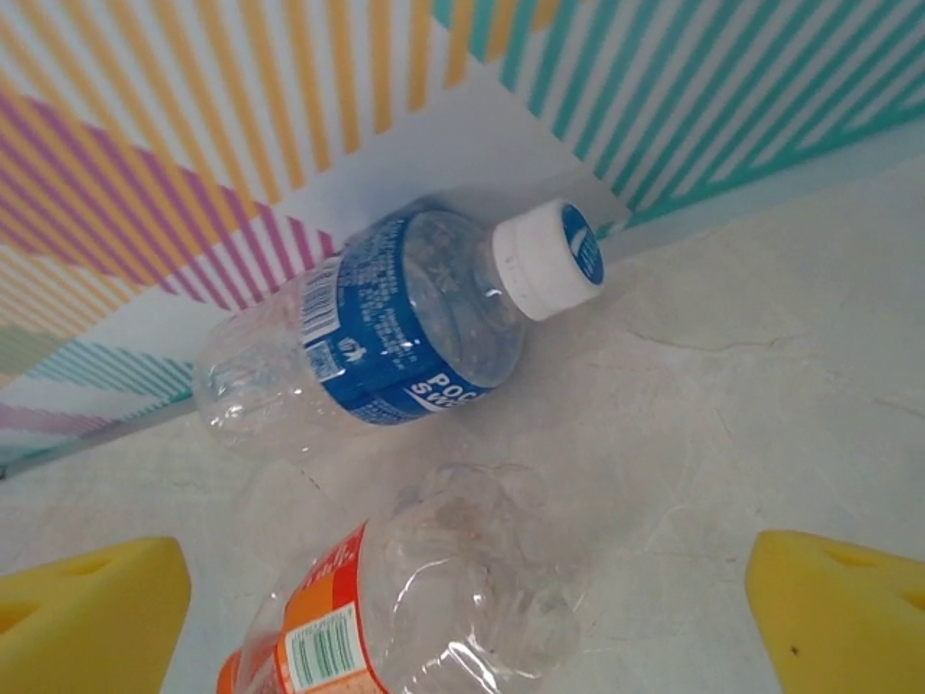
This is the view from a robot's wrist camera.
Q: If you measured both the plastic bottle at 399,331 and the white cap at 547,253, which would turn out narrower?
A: The white cap.
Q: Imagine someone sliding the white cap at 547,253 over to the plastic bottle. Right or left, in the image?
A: Left.
